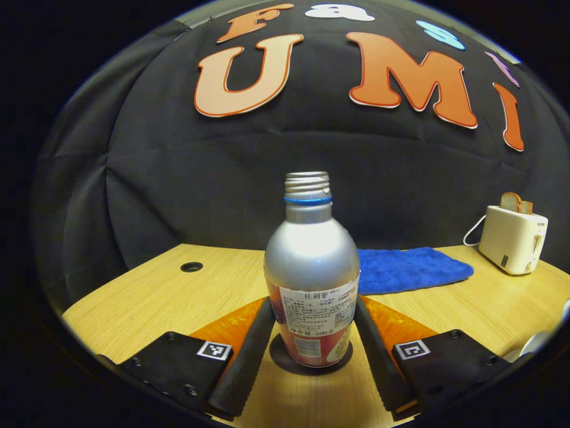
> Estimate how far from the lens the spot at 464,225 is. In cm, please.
around 34.0 centimetres
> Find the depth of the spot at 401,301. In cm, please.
around 20.9 centimetres
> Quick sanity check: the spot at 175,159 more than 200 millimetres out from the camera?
yes
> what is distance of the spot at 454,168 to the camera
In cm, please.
around 31.1 centimetres
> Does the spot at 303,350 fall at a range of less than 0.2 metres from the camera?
yes
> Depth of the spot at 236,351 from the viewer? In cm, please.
around 6.6 centimetres
